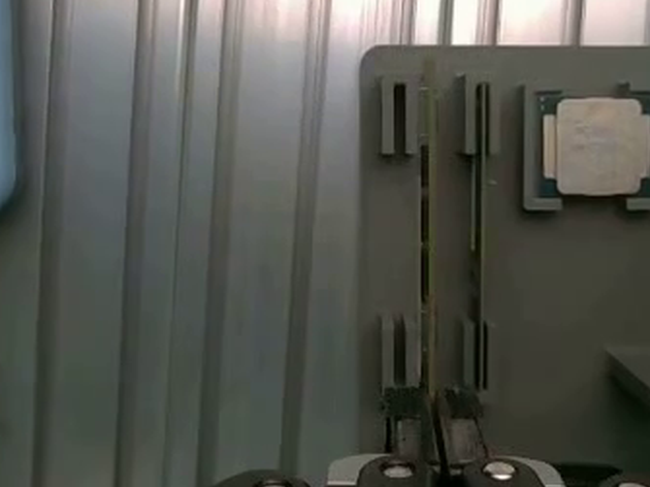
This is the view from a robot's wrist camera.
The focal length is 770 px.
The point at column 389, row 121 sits 33.0cm from the camera.
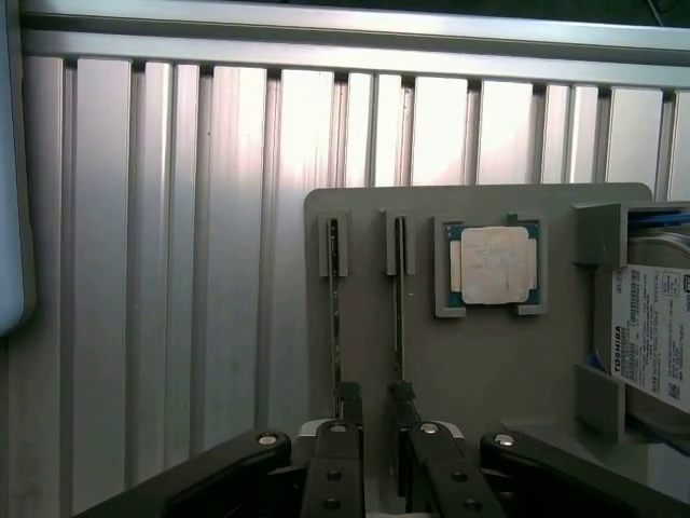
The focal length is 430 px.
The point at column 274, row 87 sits 25.6cm from the camera.
